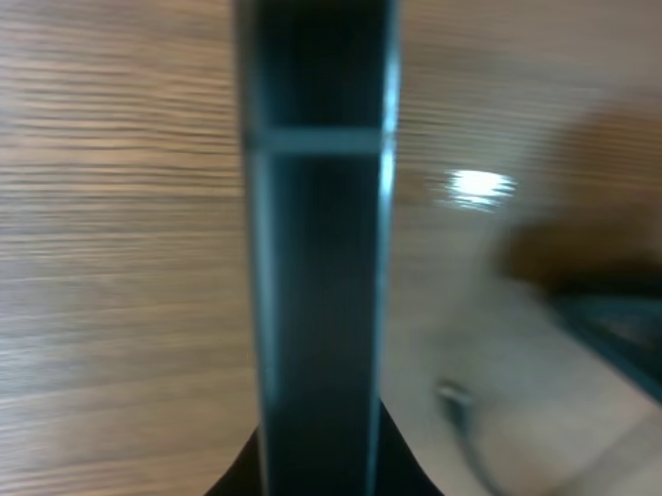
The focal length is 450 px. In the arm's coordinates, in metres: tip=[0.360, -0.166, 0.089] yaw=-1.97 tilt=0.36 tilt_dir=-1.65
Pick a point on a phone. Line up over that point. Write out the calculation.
Phone: at (316, 236)
Spot straight below the gripper: (252, 258)
Gap right in the image ≈ -0.012 m, ignoring height (the point only appears right of the landing spot because of the viewpoint)
Gap up in the image ≈ 0.049 m
Image right, in the arm's axes = (cos(yaw), sin(yaw)) = (cos(-1.97), sin(-1.97)) = (-0.389, -0.921)
Image up, in the arm's axes = (-sin(yaw), cos(yaw)) = (0.921, -0.389)
Move = gap right · image right + gap up · image up = -0.012 · (-0.389, -0.921) + 0.049 · (0.921, -0.389) = (0.050, -0.008) m
Goal = tip + move = (0.360, -0.166) + (0.050, -0.008) = (0.410, -0.174) m
Distance to move = √(0.050² + (-0.008)²) = 0.051 m
Already lined up (within 0.02 m)? 0.051 ≥ 0.02, so no
